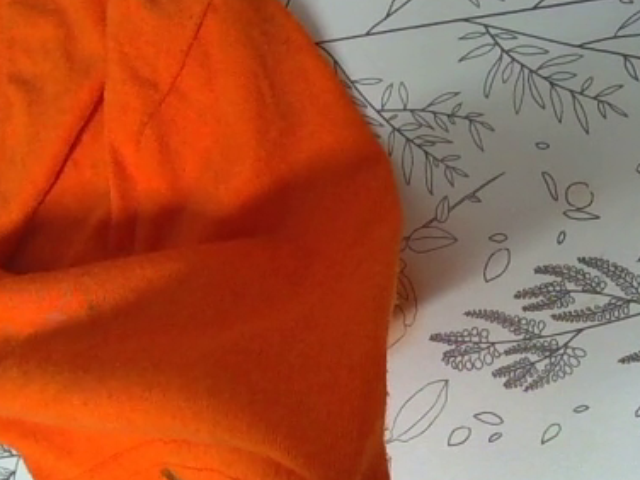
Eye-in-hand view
Which one's further back, the surface at <266, 467> or the surface at <554, 36>?
a: the surface at <554, 36>
b: the surface at <266, 467>
a
Measure how far the surface at <138, 60> and the surface at <394, 104> are from each other.
a: 15 mm
b: 25 mm
c: 42 mm
d: 69 mm
d
Now find how far the surface at <554, 36> is from the surface at <576, 402>.
a: 254 mm
b: 46 mm
c: 82 mm
d: 144 mm
c
The surface at <394, 104> — depth?
a: 90 mm
b: 301 mm
c: 49 mm
d: 165 mm
d
Is the surface at <160, 45> at less than 80 mm from the camera?
a: No
b: Yes
a
Could you estimate how far the surface at <138, 60> is from the camera?
a: 179 mm
b: 91 mm
a
How far does the surface at <160, 45> sit from the surface at <453, 223>?
a: 89 mm
b: 50 mm
a
